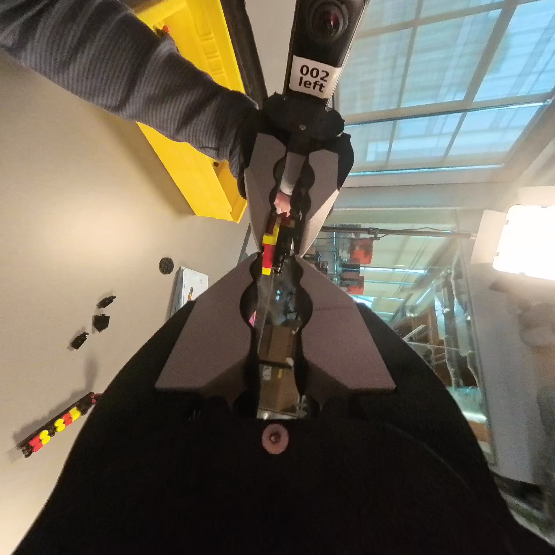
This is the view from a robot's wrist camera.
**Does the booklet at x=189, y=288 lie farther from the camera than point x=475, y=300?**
nope

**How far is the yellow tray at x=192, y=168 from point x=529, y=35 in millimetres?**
3249 mm

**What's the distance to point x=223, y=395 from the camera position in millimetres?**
68 mm

